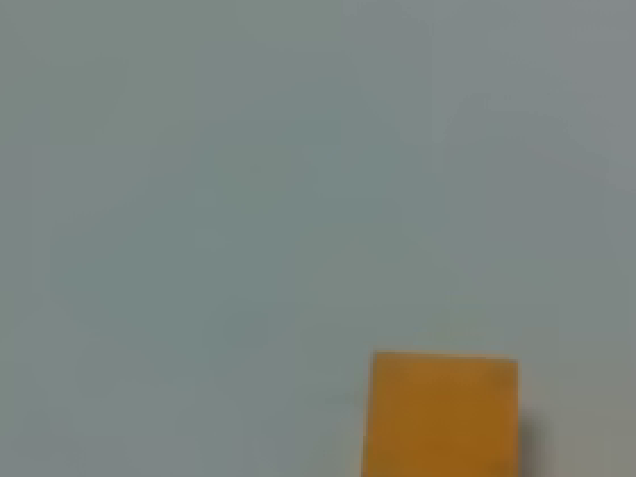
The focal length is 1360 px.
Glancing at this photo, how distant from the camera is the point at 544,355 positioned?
423 millimetres

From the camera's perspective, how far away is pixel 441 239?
453 mm

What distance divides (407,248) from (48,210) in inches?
4.93

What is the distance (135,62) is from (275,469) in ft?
0.608

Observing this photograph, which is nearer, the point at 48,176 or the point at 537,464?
the point at 537,464

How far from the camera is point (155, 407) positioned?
417 mm

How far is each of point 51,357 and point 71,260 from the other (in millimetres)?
40

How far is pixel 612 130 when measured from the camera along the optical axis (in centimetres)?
47.9

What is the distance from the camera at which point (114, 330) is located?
1.431 feet

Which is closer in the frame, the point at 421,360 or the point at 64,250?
the point at 421,360

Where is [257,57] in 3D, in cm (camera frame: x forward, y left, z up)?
(51.3, 2.2, 6.8)

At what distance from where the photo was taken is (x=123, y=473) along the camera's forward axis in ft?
1.321

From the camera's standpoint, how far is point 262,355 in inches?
16.84

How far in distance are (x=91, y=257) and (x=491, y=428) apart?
156mm

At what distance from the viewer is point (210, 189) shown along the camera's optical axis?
0.473 m

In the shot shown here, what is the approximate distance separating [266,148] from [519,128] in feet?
0.286

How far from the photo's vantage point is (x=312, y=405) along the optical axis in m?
0.415

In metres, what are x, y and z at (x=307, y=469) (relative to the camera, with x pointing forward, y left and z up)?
(0.401, 0.003, -0.068)

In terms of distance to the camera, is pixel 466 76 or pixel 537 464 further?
pixel 466 76

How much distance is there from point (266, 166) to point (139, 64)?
74mm

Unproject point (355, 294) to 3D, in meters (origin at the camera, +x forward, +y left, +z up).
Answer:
(0.441, -0.012, -0.018)
